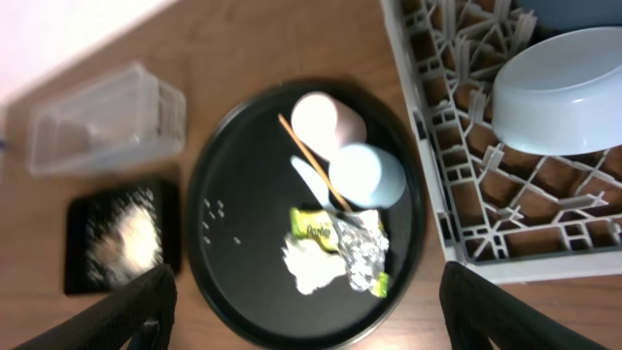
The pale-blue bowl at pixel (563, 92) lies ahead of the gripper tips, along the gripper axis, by 16 cm.
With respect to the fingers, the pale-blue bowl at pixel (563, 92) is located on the right.
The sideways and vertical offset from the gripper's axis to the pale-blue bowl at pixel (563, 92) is 19 cm to the right and 3 cm up.
